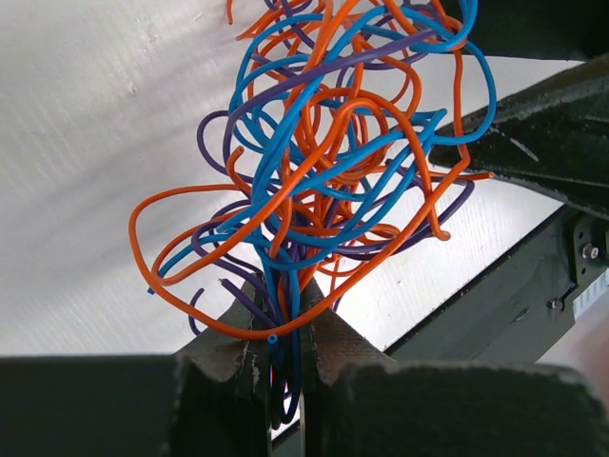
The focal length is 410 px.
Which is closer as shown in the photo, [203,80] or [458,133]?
[458,133]

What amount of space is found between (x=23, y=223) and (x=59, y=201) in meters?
0.016

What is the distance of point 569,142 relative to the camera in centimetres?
12.1

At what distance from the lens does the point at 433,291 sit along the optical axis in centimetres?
29.9

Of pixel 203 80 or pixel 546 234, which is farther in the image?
pixel 546 234

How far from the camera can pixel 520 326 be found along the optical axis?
1.194 ft

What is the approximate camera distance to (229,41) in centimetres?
18.8

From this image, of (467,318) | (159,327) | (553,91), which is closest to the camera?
(553,91)

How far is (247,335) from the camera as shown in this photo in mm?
87

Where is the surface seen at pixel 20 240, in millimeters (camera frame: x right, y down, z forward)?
(-118, 5, 167)

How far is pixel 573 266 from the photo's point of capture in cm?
37.2

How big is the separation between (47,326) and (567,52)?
0.254 m

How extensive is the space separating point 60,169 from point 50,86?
0.107 feet

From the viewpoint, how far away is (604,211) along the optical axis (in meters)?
0.129

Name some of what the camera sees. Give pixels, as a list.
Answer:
- cables (330, 171)

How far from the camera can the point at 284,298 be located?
0.364 feet

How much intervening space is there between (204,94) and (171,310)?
106mm

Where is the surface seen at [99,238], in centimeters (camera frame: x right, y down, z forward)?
(-9.2, 0.4, 18.2)
